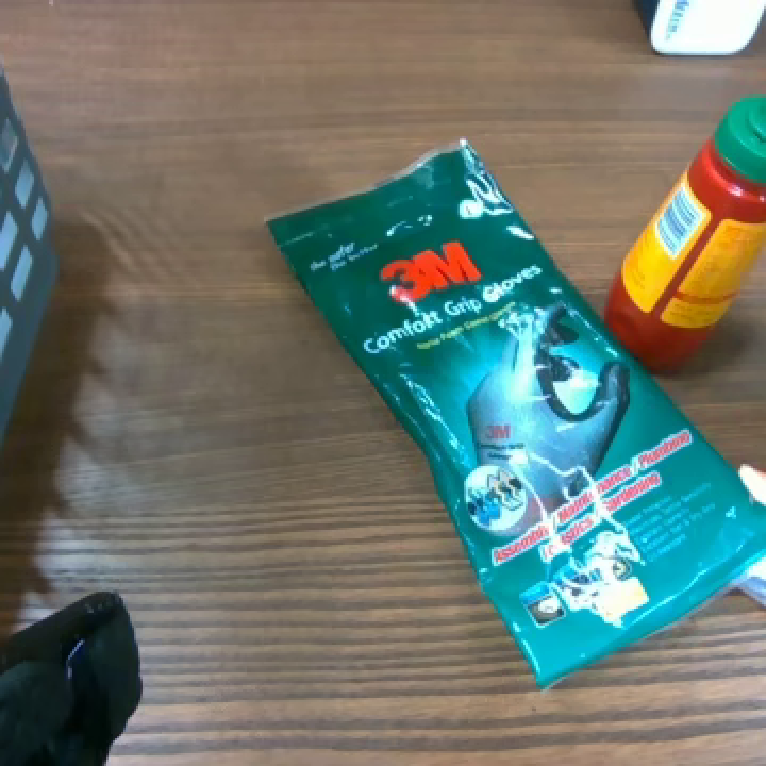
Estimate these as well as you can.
State whether the packet at pixel (611, 524) appears left or right of the gripper.
Answer:
Right
Would the hand remain short of the packet at pixel (611, 524) following a 36cm forward move along its axis?
Answer:
No
